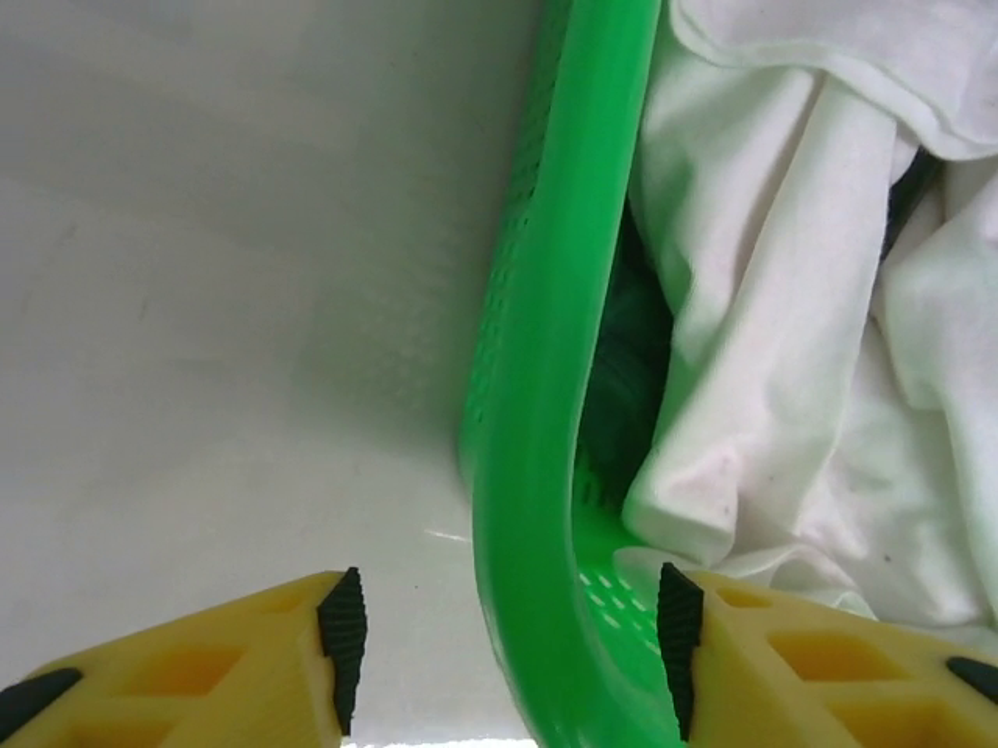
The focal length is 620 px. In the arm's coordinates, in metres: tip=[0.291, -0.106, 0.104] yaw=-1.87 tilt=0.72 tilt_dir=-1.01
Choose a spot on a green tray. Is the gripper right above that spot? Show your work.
Green tray: at (569, 128)
Spot straight below the gripper: (357, 523)
Gap right in the image ≈ 0.004 m
Gap up in the image ≈ 0.070 m
Image right, in the arm's axes = (cos(yaw), sin(yaw)) = (cos(-1.87), sin(-1.87)) = (-0.295, -0.956)
Image up, in the arm's axes = (-sin(yaw), cos(yaw)) = (0.956, -0.295)
Move = gap right × image right + gap up × image up = 0.004 × (-0.295, -0.956) + 0.070 × (0.956, -0.295) = (0.066, -0.024) m
Target = tip + move = (0.291, -0.106) + (0.066, -0.024) = (0.357, -0.130) m
Length of the move = √(0.066² + (-0.024)²) = 0.070 m
Lined up (within 0.02 m)? 0.070 ≥ 0.02, so no
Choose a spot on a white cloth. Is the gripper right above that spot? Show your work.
White cloth: at (753, 245)
Spot straight below the gripper: (357, 523)
Gap right in the image ≈ 0.072 m
Gap up in the image ≈ 0.067 m
Image right, in the arm's axes = (cos(yaw), sin(yaw)) = (cos(-1.87), sin(-1.87)) = (-0.295, -0.956)
Image up, in the arm's axes = (-sin(yaw), cos(yaw)) = (0.956, -0.295)
Move = gap right × image right + gap up × image up = 0.072 × (-0.295, -0.956) + 0.067 × (0.956, -0.295) = (0.043, -0.089) m
Target = tip + move = (0.291, -0.106) + (0.043, -0.089) = (0.334, -0.195) m
Length of the move = √(0.043² + (-0.089)²) = 0.099 m
Lined up (within 0.02 m)? 0.099 ≥ 0.02, so no
